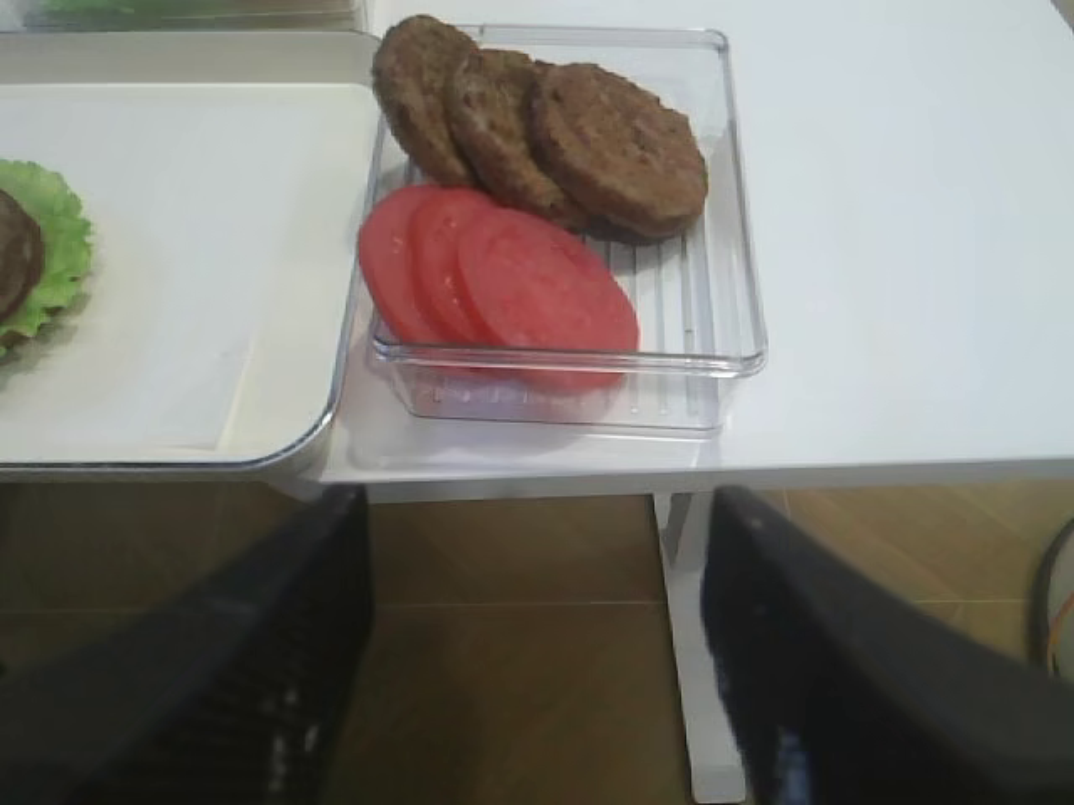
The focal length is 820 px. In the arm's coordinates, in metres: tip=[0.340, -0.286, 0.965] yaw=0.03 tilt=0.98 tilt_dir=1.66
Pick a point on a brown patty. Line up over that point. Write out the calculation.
Brown patty: at (616, 150)
Where the gripper would land: (579, 751)
Offset right in the image ~ 0.023 m
Offset up in the image ~ 0.225 m
Image right, in the arm's axes = (cos(yaw), sin(yaw)) = (cos(0.03), sin(0.03)) = (1.000, 0.030)
Image up, in the arm's axes = (-sin(yaw), cos(yaw)) = (-0.030, 1.000)
Move = offset right * image right + offset up * image up = 0.023 * (1.000, 0.030) + 0.225 * (-0.030, 1.000) = (0.016, 0.226) m
Goal = tip + move = (0.340, -0.286) + (0.016, 0.226) = (0.356, -0.060) m
Length of the move = sqrt(0.016**2 + 0.226**2) = 0.227 m
Lined up before the move (within 0.02 m)? 0.227 >= 0.02, so no
